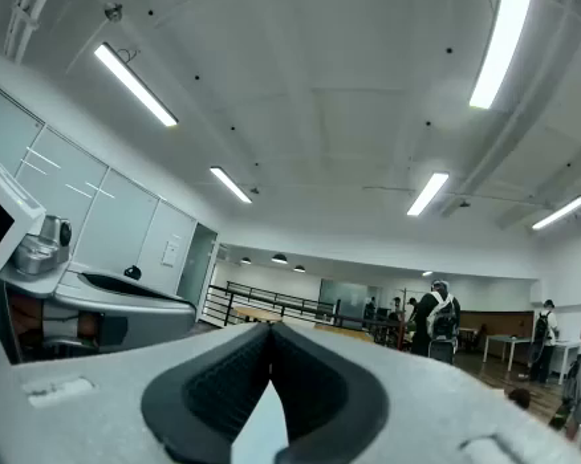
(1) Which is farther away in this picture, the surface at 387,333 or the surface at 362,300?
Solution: surface at 362,300
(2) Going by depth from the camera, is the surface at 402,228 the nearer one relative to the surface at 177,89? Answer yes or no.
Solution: no
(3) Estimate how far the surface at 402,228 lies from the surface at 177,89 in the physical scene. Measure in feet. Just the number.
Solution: 16.4
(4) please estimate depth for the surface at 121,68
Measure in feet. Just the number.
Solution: 3.7
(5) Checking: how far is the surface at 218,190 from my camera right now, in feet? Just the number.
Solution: 15.6
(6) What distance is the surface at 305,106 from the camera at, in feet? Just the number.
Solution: 8.3
